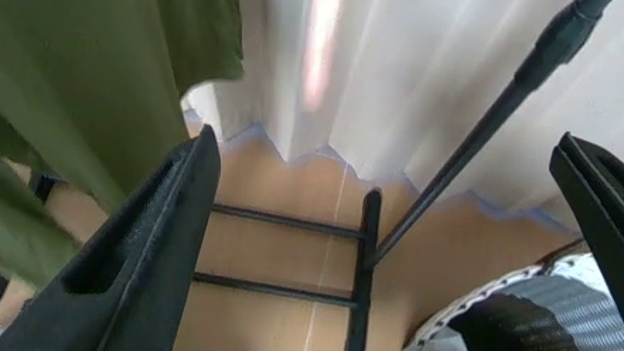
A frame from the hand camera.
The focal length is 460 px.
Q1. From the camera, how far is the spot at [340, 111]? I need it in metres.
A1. 0.984

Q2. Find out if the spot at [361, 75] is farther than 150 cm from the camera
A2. No

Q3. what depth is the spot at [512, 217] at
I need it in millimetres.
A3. 1150

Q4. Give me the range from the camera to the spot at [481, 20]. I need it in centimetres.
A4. 69.9

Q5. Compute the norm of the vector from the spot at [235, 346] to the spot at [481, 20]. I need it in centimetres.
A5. 77.8

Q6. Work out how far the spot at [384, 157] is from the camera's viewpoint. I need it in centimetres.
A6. 108.6

